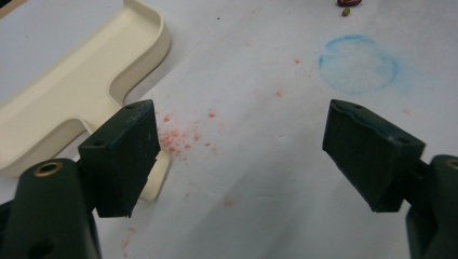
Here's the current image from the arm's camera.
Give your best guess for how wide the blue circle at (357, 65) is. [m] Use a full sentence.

The width of the blue circle at (357, 65) is 0.046 m.

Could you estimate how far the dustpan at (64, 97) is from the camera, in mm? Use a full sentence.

The z-distance from the camera to the dustpan at (64, 97) is 198 mm.

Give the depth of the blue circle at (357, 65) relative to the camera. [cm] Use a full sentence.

The blue circle at (357, 65) appears at a camera distance of 14.9 cm.

